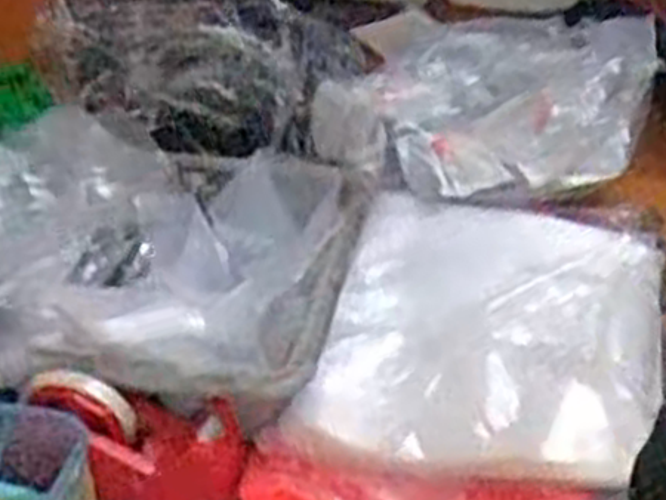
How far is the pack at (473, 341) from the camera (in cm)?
97.9
